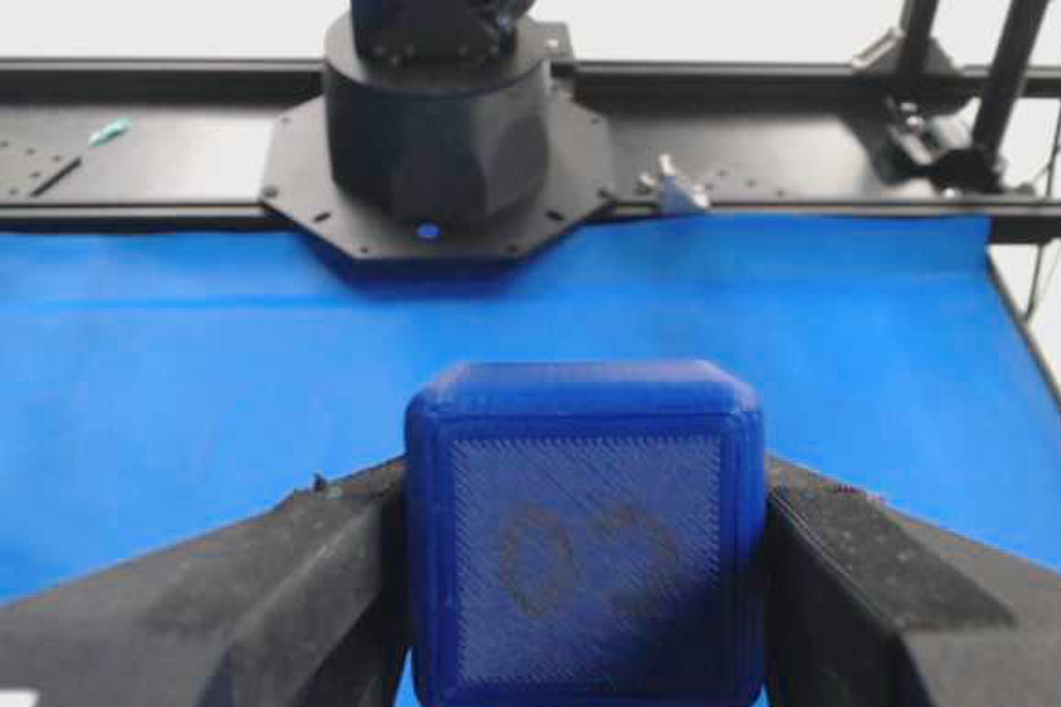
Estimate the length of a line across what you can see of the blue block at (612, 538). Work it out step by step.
Real span ≈ 4.2 cm
Endpoints: (410, 543), (759, 535)
Span in pixels = sqrt((759 - 410)^2 + (543 - 535)^2) = 349 px
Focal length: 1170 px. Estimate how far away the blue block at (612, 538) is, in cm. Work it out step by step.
Distance = focal length * real span / span in pixels = 1170 * 4.2 / 349 = 14.1 cm
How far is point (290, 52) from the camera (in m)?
0.80
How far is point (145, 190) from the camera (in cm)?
68.4
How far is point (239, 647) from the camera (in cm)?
9.7
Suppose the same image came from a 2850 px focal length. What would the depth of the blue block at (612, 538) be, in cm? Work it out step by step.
Distance = focal length * real span / span in pixels = 2850 * 4.2 / 349 = 34.3 cm
